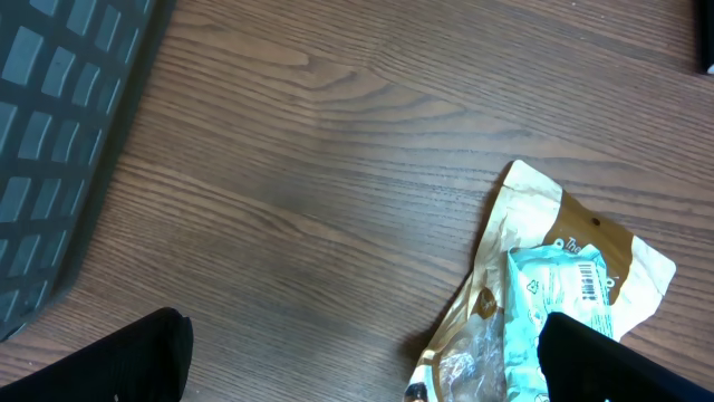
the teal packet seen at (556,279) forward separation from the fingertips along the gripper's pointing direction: 12.1cm
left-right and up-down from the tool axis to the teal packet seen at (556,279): 13.1cm to the right / 7.9cm down
